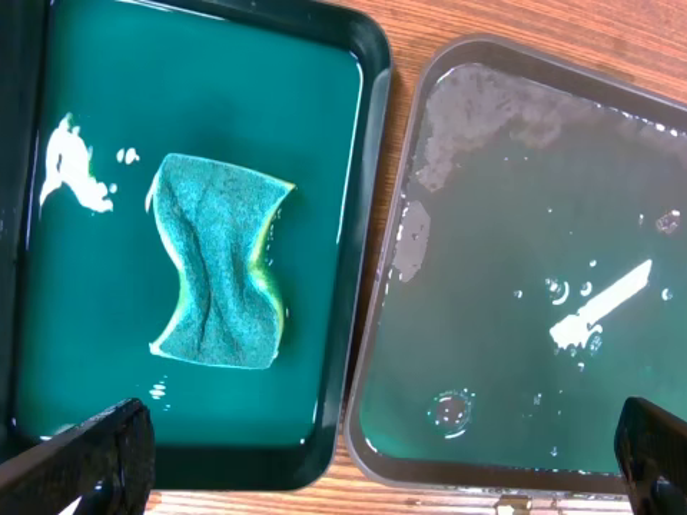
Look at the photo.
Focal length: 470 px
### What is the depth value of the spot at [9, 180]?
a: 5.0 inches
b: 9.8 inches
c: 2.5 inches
b

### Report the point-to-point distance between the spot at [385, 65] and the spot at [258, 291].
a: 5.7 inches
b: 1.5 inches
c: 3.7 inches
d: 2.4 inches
a

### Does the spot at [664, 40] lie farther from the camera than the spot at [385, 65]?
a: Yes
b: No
a

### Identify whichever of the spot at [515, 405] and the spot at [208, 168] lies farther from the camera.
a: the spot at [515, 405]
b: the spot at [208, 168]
a

